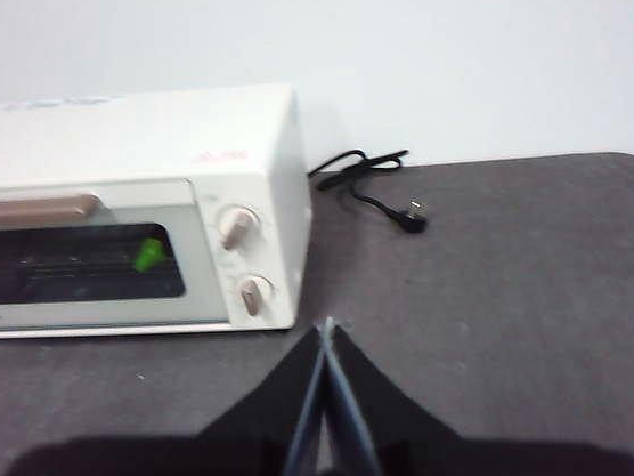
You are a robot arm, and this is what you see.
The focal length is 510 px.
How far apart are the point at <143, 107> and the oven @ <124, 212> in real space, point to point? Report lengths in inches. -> 6.2 in
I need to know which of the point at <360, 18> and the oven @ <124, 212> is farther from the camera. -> The point at <360, 18>
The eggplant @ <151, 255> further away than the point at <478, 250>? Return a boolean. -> False
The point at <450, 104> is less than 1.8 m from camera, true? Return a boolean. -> True
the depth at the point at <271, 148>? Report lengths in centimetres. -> 43.6 cm
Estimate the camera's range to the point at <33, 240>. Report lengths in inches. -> 19.5 in
